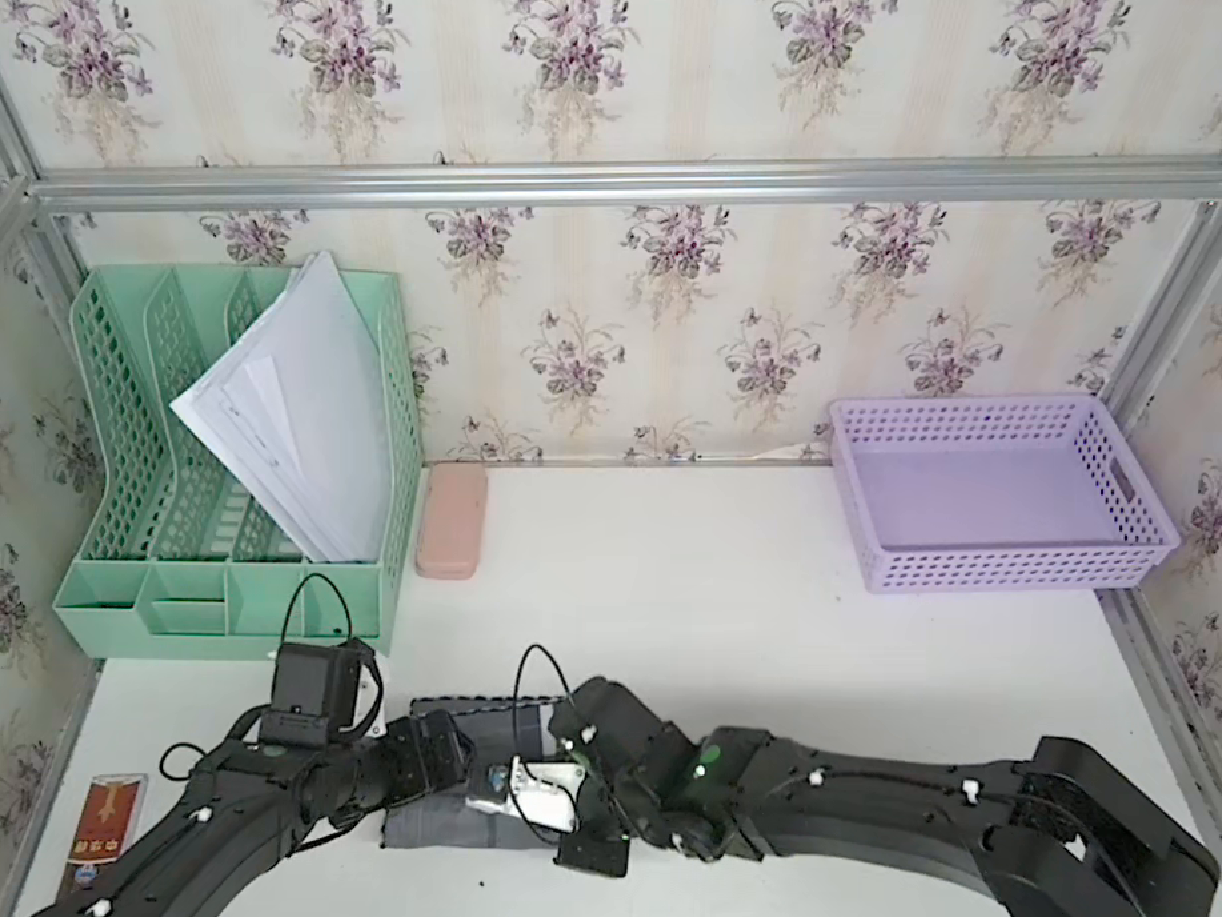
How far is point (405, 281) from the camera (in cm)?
108.0
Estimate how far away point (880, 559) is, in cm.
105.5
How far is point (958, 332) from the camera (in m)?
1.149
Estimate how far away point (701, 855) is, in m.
0.646
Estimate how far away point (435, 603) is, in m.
1.103
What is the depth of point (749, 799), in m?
0.612
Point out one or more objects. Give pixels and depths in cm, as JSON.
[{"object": "white paper sheets", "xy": [297, 405], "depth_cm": 96.6}, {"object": "pink eraser block", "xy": [452, 509], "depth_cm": 118.1}, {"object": "purple plastic basket", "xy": [1032, 488], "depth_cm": 119.8}, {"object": "green mesh file organizer", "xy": [180, 556], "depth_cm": 109.1}]
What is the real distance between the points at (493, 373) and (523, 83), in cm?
34.8
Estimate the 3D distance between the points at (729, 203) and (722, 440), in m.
0.318
